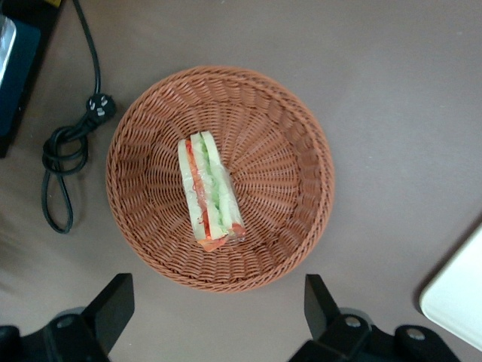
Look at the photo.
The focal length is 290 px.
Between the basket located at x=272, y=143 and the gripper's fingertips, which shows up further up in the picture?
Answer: the basket located at x=272, y=143
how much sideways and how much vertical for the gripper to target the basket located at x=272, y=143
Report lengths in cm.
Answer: right by 5.3 cm and up by 6.8 cm
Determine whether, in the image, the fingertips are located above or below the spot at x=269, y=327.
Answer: above
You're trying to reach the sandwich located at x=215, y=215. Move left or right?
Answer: left
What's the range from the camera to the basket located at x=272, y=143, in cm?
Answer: 39.5 cm
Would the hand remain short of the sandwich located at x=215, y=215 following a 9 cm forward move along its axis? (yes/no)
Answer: yes
